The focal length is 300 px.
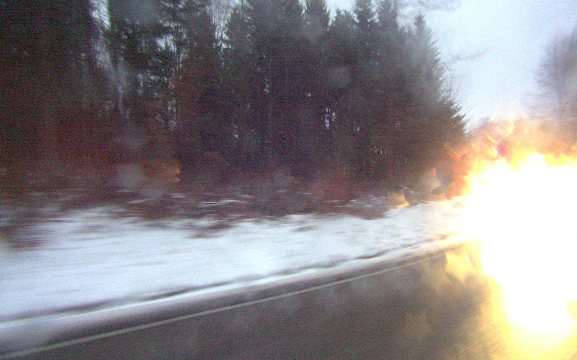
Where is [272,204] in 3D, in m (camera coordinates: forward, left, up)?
(12.42, 0.75, -0.92)

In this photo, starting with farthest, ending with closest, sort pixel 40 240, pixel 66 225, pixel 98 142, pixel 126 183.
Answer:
pixel 98 142
pixel 126 183
pixel 66 225
pixel 40 240

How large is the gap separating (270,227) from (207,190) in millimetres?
4225

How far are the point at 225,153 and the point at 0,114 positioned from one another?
15429 millimetres

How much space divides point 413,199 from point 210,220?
11774 millimetres

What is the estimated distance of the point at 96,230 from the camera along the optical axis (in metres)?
7.97

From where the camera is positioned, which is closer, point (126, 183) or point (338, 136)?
point (126, 183)

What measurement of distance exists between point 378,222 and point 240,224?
483 cm

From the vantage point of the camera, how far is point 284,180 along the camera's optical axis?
14.6 metres

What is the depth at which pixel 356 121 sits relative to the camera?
22.1 meters

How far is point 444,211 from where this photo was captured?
1359 cm

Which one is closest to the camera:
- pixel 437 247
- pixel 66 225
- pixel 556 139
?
pixel 437 247

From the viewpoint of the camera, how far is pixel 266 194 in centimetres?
1314

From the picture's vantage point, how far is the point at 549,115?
44974mm

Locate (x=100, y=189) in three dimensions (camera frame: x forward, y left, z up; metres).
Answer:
(12.71, 8.17, -0.30)

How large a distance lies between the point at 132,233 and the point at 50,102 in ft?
38.3

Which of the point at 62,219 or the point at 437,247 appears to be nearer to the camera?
the point at 437,247

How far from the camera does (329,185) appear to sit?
1063cm

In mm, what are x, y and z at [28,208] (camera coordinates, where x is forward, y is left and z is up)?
(6406, 5672, -538)

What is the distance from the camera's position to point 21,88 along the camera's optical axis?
16279 mm

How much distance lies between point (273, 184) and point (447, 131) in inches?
884

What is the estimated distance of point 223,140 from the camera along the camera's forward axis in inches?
824

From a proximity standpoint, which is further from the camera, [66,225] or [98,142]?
[98,142]
